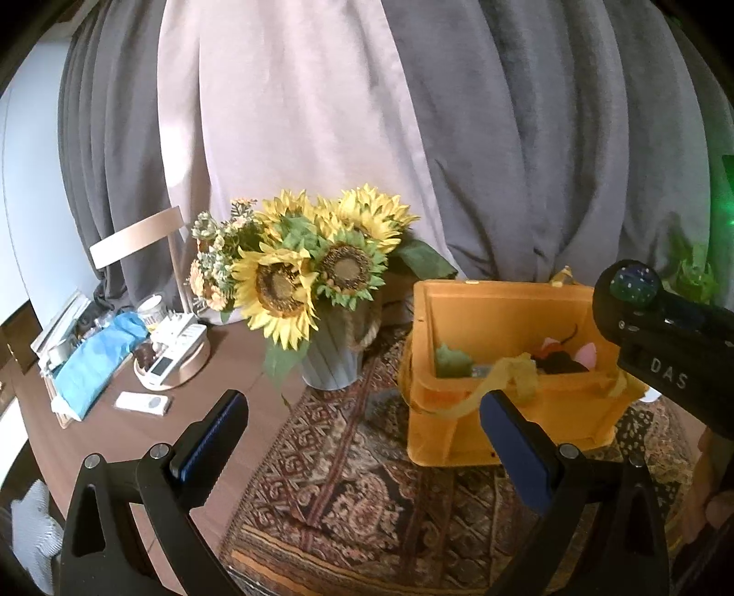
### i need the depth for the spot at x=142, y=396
approx. 37.9 cm

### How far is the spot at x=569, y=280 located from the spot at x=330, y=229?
approx. 34.0 cm

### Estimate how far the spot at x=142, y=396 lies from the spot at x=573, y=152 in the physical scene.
approx. 83.3 cm

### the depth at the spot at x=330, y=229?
approx. 26.2 cm

